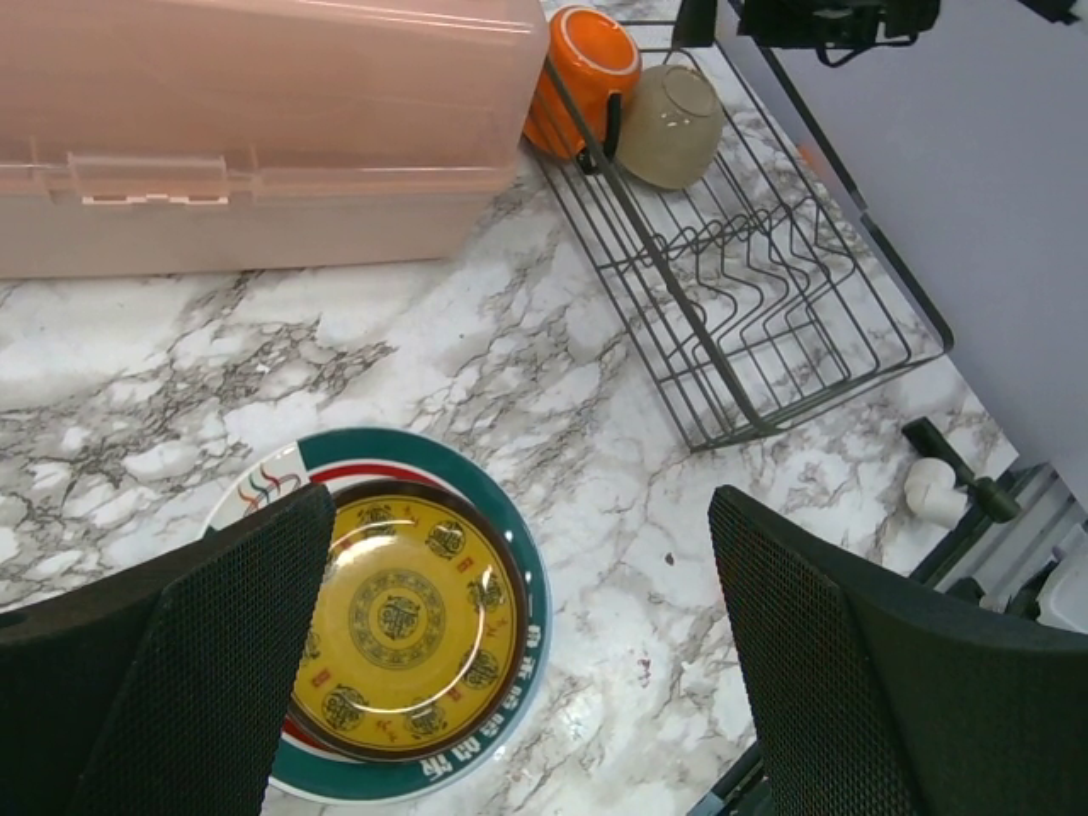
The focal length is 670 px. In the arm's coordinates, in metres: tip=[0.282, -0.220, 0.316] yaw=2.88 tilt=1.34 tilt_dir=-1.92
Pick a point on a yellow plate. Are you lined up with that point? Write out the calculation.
Yellow plate: at (403, 616)
Going straight down, the gripper lands at: (372, 636)
Offset right in the picture ≈ 0.016 m
Offset up in the picture ≈ 0.013 m
Picture right, in the arm's axes = (cos(yaw), sin(yaw)) = (cos(2.88), sin(2.88)) = (-0.966, 0.259)
Picture up, in the arm's axes = (-sin(yaw), cos(yaw)) = (-0.259, -0.966)
Move = offset right · picture right + offset up · picture up = 0.016 · (-0.966, 0.259) + 0.013 · (-0.259, -0.966) = (-0.019, -0.008) m
Goal = tip + move = (0.282, -0.220) + (-0.019, -0.008) = (0.263, -0.228) m
Distance to move = √((-0.019)² + (-0.008)²) = 0.021 m
Lined up (within 0.02 m)? 0.021 ≥ 0.02, so no
